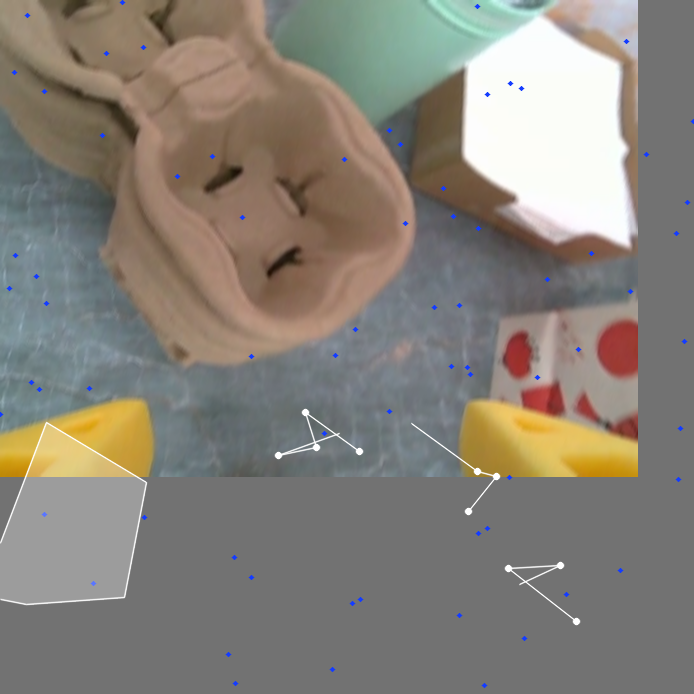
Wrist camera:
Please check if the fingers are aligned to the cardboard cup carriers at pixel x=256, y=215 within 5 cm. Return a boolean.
True
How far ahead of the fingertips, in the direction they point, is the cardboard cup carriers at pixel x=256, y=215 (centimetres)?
14.1 cm
